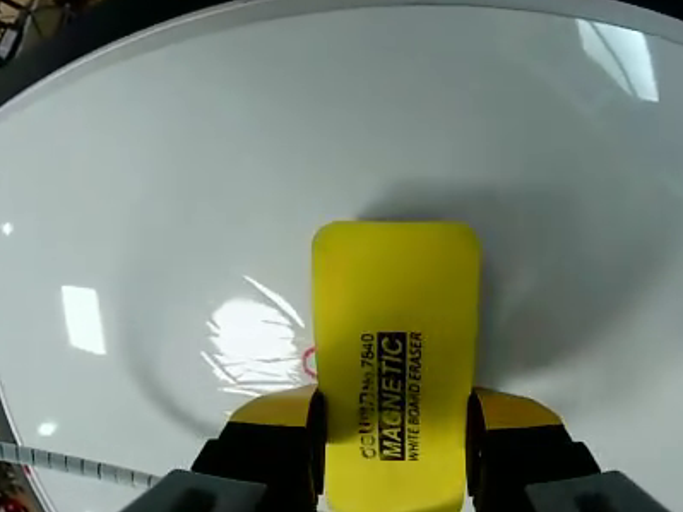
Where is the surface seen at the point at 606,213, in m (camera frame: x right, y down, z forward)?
(0.102, -0.016, 0.112)

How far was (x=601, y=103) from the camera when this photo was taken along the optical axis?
0.352 feet

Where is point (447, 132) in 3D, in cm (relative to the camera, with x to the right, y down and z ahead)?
(3.8, -4.5, 12.3)

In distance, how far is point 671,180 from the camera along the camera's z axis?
0.336 feet

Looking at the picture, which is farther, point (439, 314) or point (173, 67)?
point (173, 67)

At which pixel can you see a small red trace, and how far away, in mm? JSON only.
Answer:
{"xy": [305, 360], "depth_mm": 142}

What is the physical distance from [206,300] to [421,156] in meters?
0.108

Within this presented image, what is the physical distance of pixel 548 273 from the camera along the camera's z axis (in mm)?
119

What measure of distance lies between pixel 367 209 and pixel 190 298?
0.088 metres

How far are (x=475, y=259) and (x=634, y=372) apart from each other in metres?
0.105

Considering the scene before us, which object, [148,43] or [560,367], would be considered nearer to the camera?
[560,367]

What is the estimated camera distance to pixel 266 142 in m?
0.138

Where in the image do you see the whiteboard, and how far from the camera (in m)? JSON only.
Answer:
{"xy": [659, 211], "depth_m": 0.105}

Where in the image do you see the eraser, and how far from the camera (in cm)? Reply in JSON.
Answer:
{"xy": [392, 365], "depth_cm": 9.4}

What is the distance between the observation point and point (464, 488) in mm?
92

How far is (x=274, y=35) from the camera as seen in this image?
0.441 ft

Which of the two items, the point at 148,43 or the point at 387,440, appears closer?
the point at 387,440

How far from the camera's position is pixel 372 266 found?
0.314 ft

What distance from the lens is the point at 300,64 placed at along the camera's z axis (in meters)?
0.133

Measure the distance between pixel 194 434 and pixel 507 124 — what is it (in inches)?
8.00
